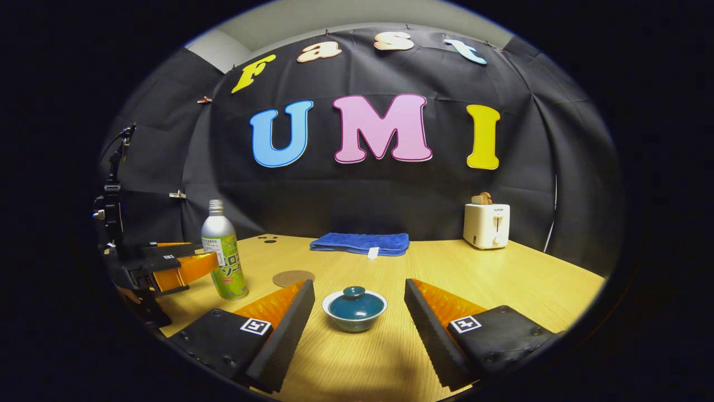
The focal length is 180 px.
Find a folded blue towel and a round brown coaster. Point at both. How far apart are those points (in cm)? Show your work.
Folded blue towel: pixel (360, 243), depth ~ 64.2 cm
Round brown coaster: pixel (293, 277), depth ~ 36.3 cm
Gap in the image plane ~ 16.0 cm
Depth gap = 64.2 - 36.3 = 27.9 cm
Distance = sqrt(gap in the image plane**2 + depth gap**2) = sqrt(16.0**2 + 27.9**2) = 32.2 cm
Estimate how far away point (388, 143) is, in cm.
64.0
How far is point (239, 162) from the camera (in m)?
0.74
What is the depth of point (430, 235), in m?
0.71
